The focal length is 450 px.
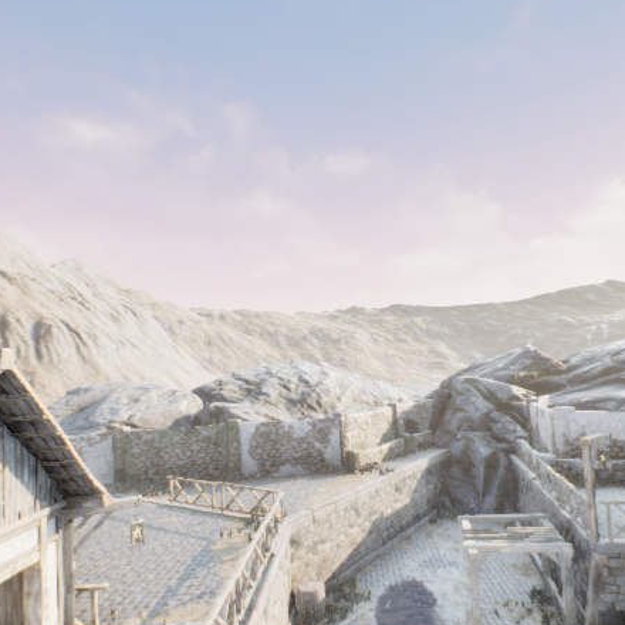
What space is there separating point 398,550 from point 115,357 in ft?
156

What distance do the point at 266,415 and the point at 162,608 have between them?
18.3 meters

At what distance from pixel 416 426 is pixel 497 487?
767 cm

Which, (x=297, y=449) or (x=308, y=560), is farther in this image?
(x=297, y=449)

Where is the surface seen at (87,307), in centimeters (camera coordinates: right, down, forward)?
(-3251, -14, 7113)

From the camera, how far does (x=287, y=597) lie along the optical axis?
15.1 meters

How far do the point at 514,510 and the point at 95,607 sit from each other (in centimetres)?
2108

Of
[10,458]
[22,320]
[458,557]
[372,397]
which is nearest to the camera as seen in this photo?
[10,458]

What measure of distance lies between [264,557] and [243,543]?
242cm

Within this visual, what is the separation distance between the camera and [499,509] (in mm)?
23916

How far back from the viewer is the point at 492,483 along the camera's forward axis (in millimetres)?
24613

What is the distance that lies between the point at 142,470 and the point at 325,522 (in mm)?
12448

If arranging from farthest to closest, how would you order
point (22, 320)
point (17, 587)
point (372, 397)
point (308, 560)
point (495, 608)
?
1. point (22, 320)
2. point (372, 397)
3. point (308, 560)
4. point (495, 608)
5. point (17, 587)

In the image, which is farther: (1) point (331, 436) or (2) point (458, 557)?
(1) point (331, 436)

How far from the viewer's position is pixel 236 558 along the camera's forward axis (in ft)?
44.5

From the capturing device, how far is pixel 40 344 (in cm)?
5217

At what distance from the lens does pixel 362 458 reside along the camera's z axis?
24.7 m

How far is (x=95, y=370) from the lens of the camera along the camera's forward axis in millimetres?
53083

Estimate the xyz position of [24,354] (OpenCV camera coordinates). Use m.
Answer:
(-29.13, 4.74, 50.03)

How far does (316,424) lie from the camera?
82.4 feet

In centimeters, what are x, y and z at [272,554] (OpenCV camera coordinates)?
(-116, 740, 1341)

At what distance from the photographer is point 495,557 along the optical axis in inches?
744

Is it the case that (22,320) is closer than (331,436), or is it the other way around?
(331,436)
